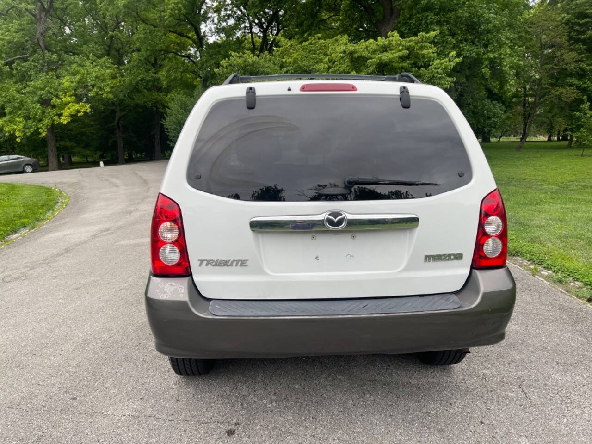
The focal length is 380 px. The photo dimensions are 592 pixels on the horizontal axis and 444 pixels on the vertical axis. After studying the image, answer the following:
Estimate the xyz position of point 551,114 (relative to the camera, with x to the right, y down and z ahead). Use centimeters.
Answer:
(2484, -1043, 3697)

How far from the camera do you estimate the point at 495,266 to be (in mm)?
2154

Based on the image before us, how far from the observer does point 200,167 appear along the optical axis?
6.75 feet

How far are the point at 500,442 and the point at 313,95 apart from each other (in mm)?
2118

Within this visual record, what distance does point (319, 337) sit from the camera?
200 centimetres

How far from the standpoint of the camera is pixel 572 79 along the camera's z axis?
3397cm

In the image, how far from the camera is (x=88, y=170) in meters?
24.3

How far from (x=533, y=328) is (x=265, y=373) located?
7.80 feet

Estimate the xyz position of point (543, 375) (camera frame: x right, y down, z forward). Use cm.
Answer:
(170, 106, 262)

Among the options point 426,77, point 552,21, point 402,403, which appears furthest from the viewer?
point 552,21

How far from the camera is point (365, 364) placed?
110 inches

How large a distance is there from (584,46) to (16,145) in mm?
54574

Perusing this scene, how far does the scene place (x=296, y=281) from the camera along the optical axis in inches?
80.9

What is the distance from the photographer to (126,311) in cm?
381

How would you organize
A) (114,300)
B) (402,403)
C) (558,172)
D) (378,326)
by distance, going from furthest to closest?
1. (558,172)
2. (114,300)
3. (402,403)
4. (378,326)

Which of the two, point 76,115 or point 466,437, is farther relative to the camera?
point 76,115

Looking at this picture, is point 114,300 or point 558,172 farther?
point 558,172

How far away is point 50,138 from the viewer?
1185 inches

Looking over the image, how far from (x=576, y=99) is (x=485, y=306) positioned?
141ft

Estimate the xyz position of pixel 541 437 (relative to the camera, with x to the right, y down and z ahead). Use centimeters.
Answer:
(132, 116, 206)

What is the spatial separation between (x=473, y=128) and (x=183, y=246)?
30708mm

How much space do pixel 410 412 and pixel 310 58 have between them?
14.4m
